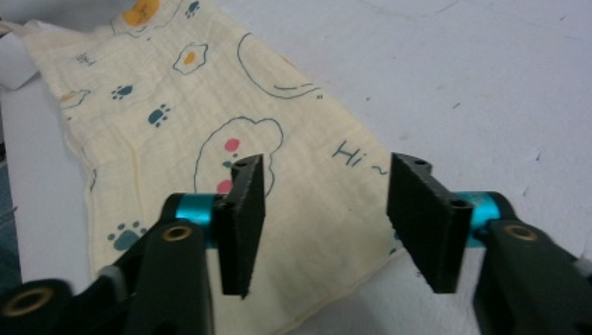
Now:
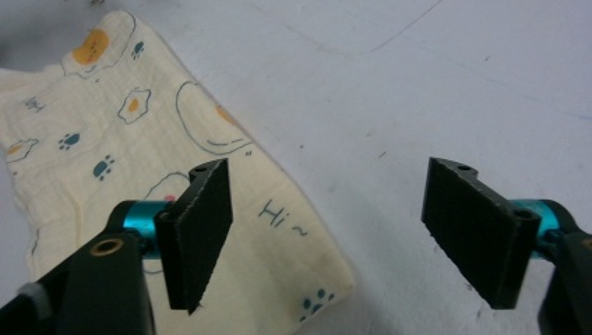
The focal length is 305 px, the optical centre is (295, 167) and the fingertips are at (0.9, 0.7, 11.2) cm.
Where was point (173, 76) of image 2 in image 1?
[234, 28]
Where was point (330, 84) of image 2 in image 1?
[393, 42]
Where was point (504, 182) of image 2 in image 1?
out of view
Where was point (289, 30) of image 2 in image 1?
out of view
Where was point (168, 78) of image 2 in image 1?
[228, 31]
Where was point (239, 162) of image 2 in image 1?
[310, 105]
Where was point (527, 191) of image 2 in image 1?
out of view
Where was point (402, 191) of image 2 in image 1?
[481, 138]
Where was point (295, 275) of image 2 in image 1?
[380, 209]
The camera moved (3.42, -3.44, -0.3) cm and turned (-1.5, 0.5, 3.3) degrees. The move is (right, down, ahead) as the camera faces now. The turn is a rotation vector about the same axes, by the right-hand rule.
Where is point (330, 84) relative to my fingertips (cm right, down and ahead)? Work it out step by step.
Match in image 1: (393, 42)
Lens distortion: small
Without the rotation = (393, 42) rotated by (1.5, -0.5, -3.3) degrees = (384, 27)
Parallax in y = 27 − 84 = -57 px
Pixels from centre = 27 − 167 = -140 px
Depth = (focal length × move down − pixels from centre × move ahead) / parallax = (305 × (-3.44) − (-140) × (-0.3)) / (-57) = (-1049.2 − 42) / (-57) = -1091.2 / (-57) = 19.1 cm
Right of the camera = (x − centre x) × depth / focal length = (330 − 295) × 19.1 / 305 = 2.2 cm
Down from the camera = (y − centre y) × depth / focal length = (84 − 167) × 19.1 / 305 = -5.2 cm
Offset = (right, down, depth) − fingertips = (2.2, -5.2, 19.1) − (0.9, 0.7, 11.2) = (1.3, -5.9, 7.9) cm
Is that point where the fingertips would close? no
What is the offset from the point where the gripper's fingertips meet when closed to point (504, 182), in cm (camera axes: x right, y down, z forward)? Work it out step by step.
Match in image 1: out of view, so can't triangulate
Depth by eye ≈ 13.7 cm
Right of the camera = (x − centre x) × depth / focal length = (504 − 295) × 13.7 / 305 = 9.4 cm
Down from the camera = (y − centre y) × depth / focal length = (182 − 167) × 13.7 / 305 = 0.7 cm
Offset = (right, down, depth) − fingertips = (9.4, 0.7, 13.7) − (0.9, 0.7, 11.2) = (8.5, 0.0, 2.5) cm
Is that point where the fingertips would close? no
